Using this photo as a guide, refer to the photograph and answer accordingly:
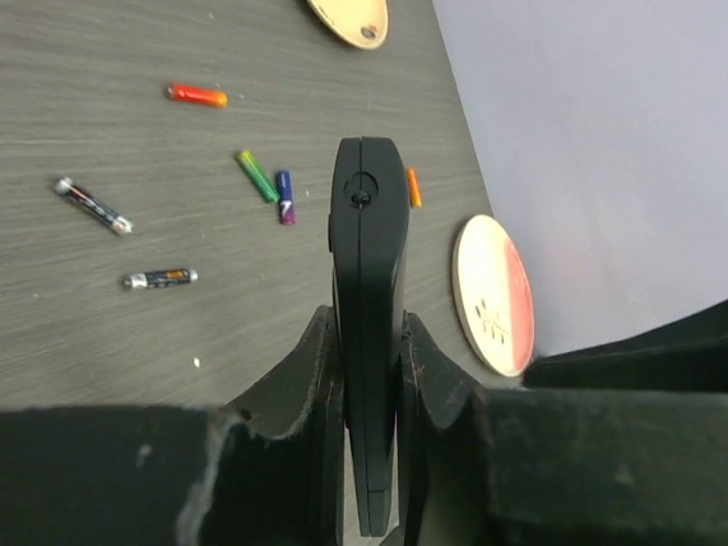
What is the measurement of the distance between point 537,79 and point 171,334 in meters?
0.60

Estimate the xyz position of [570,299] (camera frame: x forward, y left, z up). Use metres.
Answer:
(0.720, -0.302, -0.038)

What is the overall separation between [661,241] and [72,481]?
0.73 metres

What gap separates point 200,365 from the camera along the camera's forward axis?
12.41 inches

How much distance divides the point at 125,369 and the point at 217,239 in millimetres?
104

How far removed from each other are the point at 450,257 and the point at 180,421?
0.57 meters

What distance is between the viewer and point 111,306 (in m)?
0.28

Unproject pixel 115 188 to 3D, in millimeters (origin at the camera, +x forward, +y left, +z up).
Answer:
(296, 145, 50)

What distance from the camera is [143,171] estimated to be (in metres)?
0.31

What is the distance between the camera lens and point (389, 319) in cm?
9.1

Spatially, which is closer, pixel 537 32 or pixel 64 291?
pixel 64 291

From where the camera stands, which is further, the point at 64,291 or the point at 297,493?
the point at 64,291

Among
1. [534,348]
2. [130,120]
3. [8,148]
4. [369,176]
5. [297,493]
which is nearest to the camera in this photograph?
[297,493]

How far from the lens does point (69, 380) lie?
25.7 centimetres

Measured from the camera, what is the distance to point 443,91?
2.217 ft

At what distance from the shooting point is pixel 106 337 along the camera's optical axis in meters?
0.28

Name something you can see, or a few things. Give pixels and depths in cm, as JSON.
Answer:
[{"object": "remote control", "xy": [366, 228], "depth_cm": 8.5}, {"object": "table", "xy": [75, 31], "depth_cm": 29.6}]

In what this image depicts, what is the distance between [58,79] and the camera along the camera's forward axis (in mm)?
283
